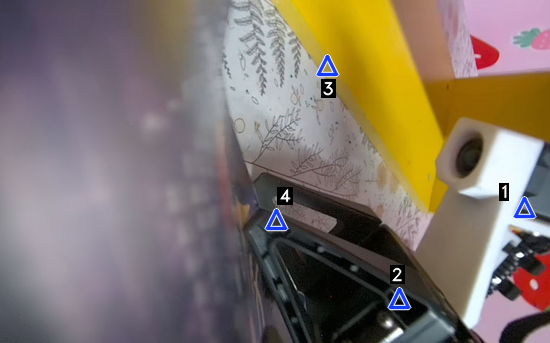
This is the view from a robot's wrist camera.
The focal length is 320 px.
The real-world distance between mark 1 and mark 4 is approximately 11 cm.
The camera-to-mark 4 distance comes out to 14 cm.
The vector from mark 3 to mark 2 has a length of 15 cm.
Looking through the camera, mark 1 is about 16 cm away.
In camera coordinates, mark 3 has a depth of 23 cm.
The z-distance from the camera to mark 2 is 14 cm.
